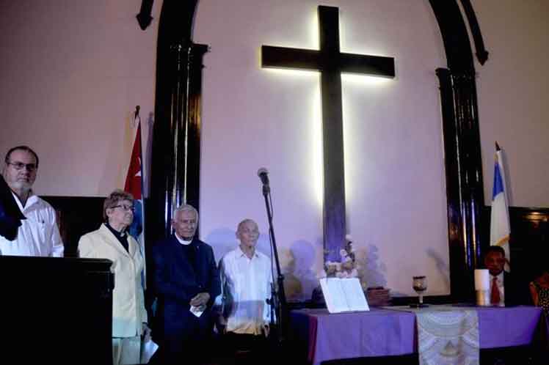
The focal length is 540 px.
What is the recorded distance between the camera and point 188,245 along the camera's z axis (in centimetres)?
382

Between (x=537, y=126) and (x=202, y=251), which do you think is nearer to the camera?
(x=202, y=251)

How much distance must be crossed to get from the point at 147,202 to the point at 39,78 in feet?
4.67

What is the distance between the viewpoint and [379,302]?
4012 mm

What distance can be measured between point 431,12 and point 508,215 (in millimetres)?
2310

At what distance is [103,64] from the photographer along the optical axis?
15.8 ft

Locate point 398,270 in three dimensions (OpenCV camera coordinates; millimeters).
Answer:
(1211, 854, 5246)

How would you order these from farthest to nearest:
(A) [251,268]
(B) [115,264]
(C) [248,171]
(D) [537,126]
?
(D) [537,126] → (C) [248,171] → (A) [251,268] → (B) [115,264]

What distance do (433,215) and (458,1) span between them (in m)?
2.44

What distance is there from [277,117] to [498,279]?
2411mm

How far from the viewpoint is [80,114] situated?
4.68 metres

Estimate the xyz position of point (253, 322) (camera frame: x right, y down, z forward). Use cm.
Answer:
(-15, 102, 389)

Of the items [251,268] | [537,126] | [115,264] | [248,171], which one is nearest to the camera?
[115,264]

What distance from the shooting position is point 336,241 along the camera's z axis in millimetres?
5031

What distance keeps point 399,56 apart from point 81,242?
12.4ft

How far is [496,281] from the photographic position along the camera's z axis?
409cm

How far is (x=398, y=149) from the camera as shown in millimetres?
5426

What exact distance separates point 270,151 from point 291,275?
1171 millimetres

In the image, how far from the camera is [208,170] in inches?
192

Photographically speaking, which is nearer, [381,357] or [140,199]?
[381,357]

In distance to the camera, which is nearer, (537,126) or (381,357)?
(381,357)

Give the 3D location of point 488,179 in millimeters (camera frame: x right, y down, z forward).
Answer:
(2231, -34, 5617)

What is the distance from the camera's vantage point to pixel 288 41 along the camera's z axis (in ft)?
17.6
